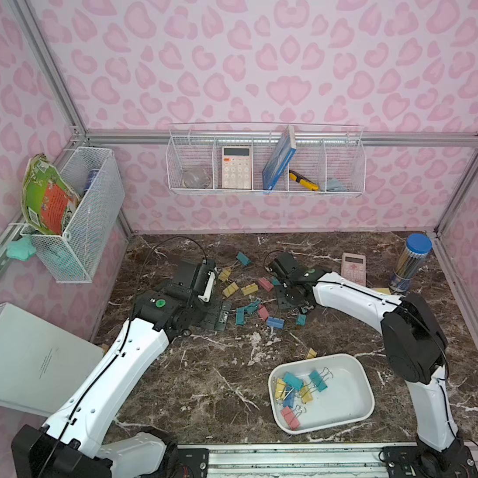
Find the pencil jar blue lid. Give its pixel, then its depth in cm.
(418, 245), 92.7 cm
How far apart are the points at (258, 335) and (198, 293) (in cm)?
40.9
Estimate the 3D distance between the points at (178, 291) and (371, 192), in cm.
82.5
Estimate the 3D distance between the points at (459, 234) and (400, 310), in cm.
77.7
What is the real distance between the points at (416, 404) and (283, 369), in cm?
32.7
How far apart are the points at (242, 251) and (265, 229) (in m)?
0.16
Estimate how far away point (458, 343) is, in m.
0.94
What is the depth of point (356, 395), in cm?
84.8
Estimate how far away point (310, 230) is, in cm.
126.1
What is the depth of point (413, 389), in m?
0.59
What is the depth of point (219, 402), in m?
0.84
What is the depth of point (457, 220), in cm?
118.8
